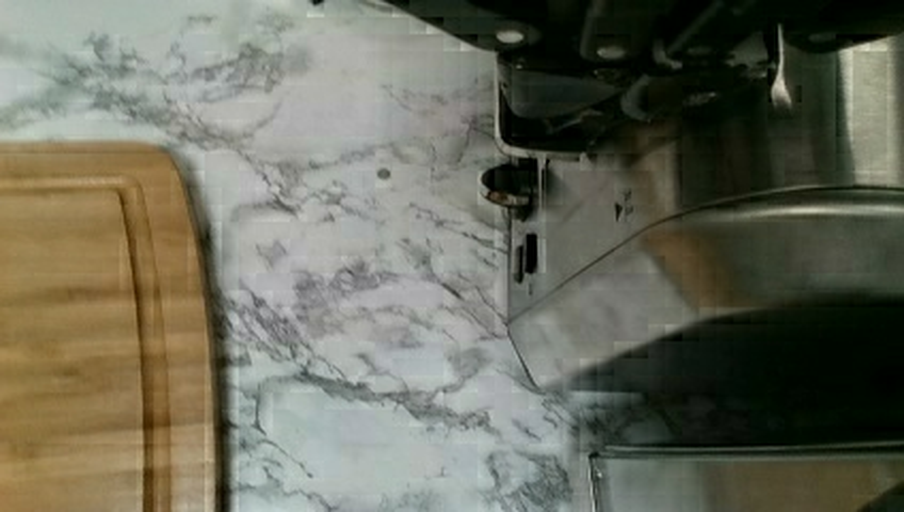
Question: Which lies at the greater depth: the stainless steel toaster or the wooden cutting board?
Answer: The wooden cutting board.

